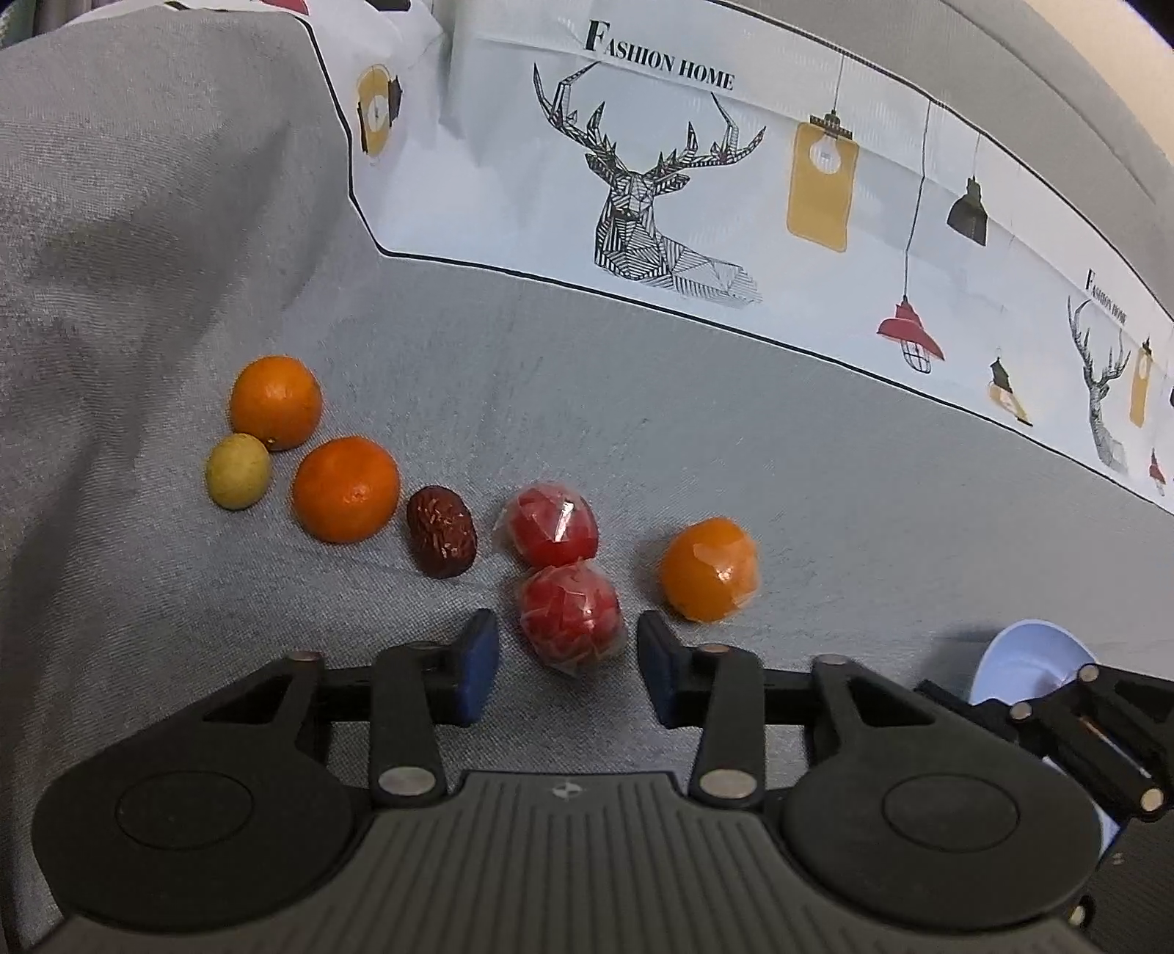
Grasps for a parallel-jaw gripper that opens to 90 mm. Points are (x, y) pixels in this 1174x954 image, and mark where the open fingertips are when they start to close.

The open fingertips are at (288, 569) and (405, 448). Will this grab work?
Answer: Yes

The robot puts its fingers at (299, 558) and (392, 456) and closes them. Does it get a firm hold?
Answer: Yes

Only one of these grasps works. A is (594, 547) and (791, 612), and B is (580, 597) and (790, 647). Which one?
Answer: A

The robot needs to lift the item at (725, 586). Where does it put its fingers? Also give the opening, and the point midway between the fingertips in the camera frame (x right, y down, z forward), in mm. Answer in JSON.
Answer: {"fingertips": [[641, 537], [756, 633]], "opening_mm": 56, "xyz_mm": [47, 35, 196]}

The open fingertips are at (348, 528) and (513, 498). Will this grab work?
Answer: No

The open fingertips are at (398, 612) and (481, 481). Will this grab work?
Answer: Yes

